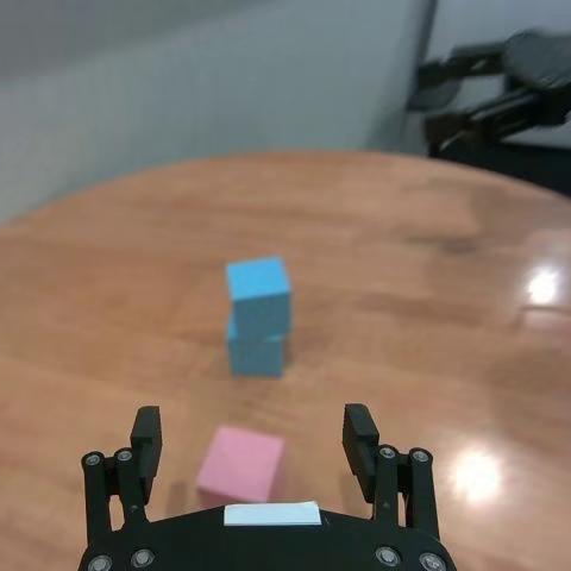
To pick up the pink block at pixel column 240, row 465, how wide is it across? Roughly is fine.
3 cm
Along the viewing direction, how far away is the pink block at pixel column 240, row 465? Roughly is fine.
19 cm
